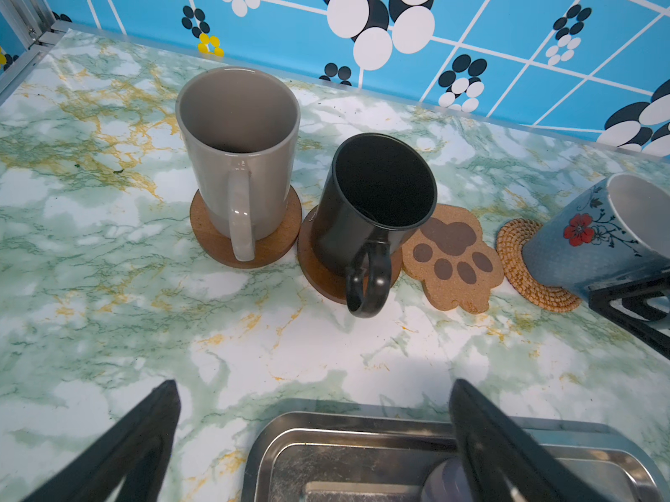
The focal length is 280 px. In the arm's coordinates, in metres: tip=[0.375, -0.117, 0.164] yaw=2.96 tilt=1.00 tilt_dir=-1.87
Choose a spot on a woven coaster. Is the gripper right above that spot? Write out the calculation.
Woven coaster: at (520, 269)
Spot straight below the gripper: (276, 403)
Offset right in the image ≈ 0.265 m
Offset up in the image ≈ 0.121 m
Image right, in the arm's axes = (cos(yaw), sin(yaw)) = (cos(2.96), sin(2.96)) = (-0.984, 0.181)
Image up, in the arm's axes = (-sin(yaw), cos(yaw)) = (-0.181, -0.984)
Move = offset right * image right + offset up * image up = 0.265 * (-0.984, 0.181) + 0.121 * (-0.181, -0.984) = (-0.283, -0.071) m
Goal = tip + move = (0.375, -0.117) + (-0.283, -0.071) = (0.092, -0.188) m
Distance to move = sqrt((-0.283)^2 + (-0.071)^2) = 0.292 m
Lined up (within 0.02 m)? 0.292 >= 0.02, so no
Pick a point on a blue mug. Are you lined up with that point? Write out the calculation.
Blue mug: at (590, 243)
Spot straight below the gripper: (276, 403)
Offset right in the image ≈ 0.259 m
Offset up in the image ≈ 0.110 m
Image right, in the arm's axes = (cos(yaw), sin(yaw)) = (cos(2.96), sin(2.96)) = (-0.984, 0.181)
Image up, in the arm's axes = (-sin(yaw), cos(yaw)) = (-0.181, -0.984)
Move = offset right * image right + offset up * image up = 0.259 * (-0.984, 0.181) + 0.110 * (-0.181, -0.984) = (-0.275, -0.061) m
Goal = tip + move = (0.375, -0.117) + (-0.275, -0.061) = (0.100, -0.178) m
Distance to move = sqrt((-0.275)^2 + (-0.061)^2) = 0.282 m
Lined up (within 0.02 m)? 0.282 >= 0.02, so no
